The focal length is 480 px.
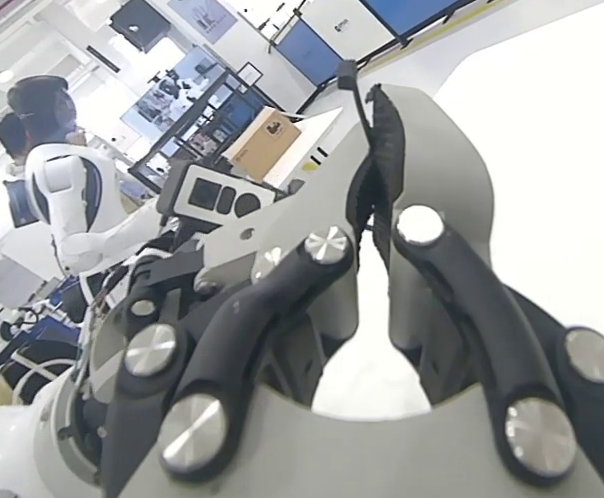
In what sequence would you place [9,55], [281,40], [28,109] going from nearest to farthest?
1. [28,109]
2. [281,40]
3. [9,55]

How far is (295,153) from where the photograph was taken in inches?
72.54

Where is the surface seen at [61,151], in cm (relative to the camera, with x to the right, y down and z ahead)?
(-88.3, -38.6, 182.7)

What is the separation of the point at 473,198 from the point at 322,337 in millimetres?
41

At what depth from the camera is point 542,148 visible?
1.295ft

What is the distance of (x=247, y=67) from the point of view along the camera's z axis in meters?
4.499

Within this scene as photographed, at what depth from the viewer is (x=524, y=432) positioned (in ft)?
0.206

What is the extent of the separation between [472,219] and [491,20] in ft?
9.796

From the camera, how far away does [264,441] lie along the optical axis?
0.072 m

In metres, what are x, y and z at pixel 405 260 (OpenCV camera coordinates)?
(0.020, 0.002, 0.084)

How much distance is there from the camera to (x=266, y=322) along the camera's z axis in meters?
0.083

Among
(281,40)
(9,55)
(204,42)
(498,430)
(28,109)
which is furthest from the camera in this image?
(9,55)

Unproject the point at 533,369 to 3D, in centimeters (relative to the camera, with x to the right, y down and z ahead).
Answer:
(3.4, 1.7, 6.7)

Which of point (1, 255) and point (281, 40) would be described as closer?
point (281, 40)

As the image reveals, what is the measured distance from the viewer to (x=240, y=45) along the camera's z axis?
4.417 metres

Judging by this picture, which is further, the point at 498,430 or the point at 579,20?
the point at 579,20

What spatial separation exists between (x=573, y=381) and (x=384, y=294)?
16.67 inches

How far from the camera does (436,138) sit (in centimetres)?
9.7

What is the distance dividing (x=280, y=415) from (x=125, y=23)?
4.846 metres

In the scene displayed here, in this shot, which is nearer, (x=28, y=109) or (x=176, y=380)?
(x=176, y=380)

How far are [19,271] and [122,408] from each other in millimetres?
6253

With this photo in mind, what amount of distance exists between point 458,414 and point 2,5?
6.191 meters

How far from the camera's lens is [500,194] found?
413 mm
